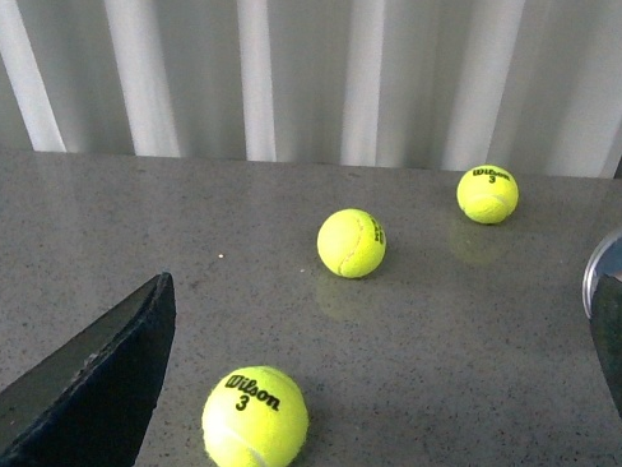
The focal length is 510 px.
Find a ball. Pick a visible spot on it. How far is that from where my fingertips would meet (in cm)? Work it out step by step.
Where the fingertips would meet: pixel (376, 295), depth ≈ 10.2 cm
Ball: pixel (254, 414), depth ≈ 30.9 cm
Ahead = object depth − fingertip depth = 30.9 − 10.2 = 20.7 cm
Right of the fingertips ≈ -5.6 cm
Down from the fingertips ≈ 11.6 cm
Distance = √(ahead² + right² + down²) = √(20.7² + (-5.6)² + 11.6²) = 24.4 cm
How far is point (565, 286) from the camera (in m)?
0.52
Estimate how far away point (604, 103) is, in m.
0.66
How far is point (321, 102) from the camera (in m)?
0.68
